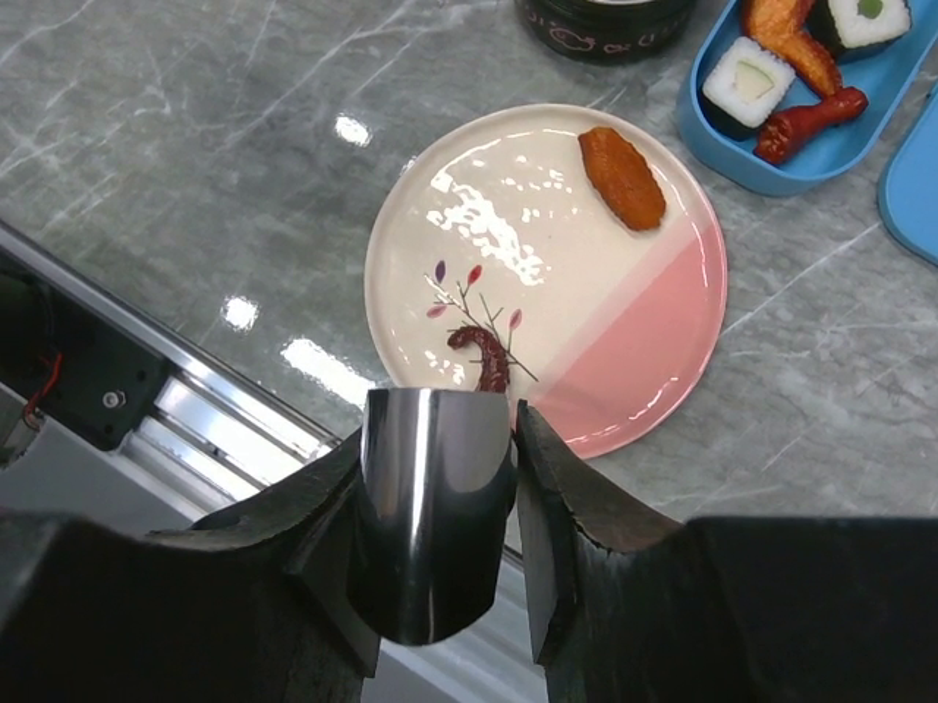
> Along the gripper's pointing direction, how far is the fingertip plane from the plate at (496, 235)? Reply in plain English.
About 19.0 cm along the axis.
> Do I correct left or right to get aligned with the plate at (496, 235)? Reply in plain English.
Looks like right.
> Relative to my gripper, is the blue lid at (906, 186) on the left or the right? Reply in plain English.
Right.
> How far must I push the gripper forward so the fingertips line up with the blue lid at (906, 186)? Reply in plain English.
20.0 cm ahead.
